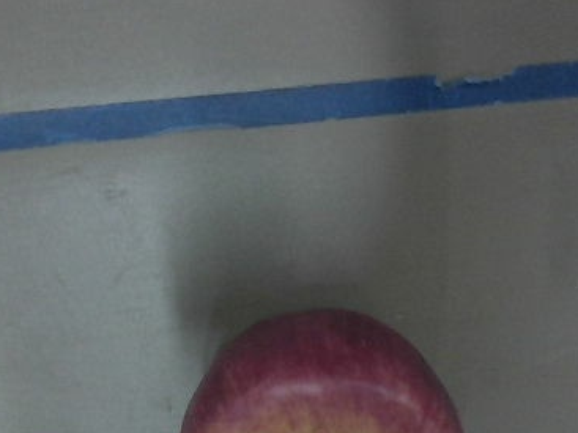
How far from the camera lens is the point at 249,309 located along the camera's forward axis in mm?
216

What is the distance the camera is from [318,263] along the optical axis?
21.4cm

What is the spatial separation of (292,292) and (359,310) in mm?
21

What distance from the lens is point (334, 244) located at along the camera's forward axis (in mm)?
213

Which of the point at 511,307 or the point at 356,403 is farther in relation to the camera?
the point at 511,307

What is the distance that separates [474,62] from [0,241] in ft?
0.471

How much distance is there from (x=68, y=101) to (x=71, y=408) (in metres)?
0.091

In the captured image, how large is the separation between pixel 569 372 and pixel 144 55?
0.156 metres

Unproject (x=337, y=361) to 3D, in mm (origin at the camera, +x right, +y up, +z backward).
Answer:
(11, -34, -170)

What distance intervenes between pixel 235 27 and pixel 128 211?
59 mm

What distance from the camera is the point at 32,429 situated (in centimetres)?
22.0

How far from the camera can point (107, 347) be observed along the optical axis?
21.7 centimetres

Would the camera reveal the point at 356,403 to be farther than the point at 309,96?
No

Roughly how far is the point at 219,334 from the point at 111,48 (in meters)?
0.086

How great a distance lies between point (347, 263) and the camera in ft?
0.701

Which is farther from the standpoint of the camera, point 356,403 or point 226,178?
point 226,178

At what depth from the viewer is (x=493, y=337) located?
0.217 meters

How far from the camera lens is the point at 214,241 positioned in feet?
0.698

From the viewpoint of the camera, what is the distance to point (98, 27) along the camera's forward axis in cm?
20.5

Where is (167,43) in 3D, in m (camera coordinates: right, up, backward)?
(-0.033, 0.047, -0.205)

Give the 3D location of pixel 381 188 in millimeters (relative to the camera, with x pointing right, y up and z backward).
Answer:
(27, 8, -211)
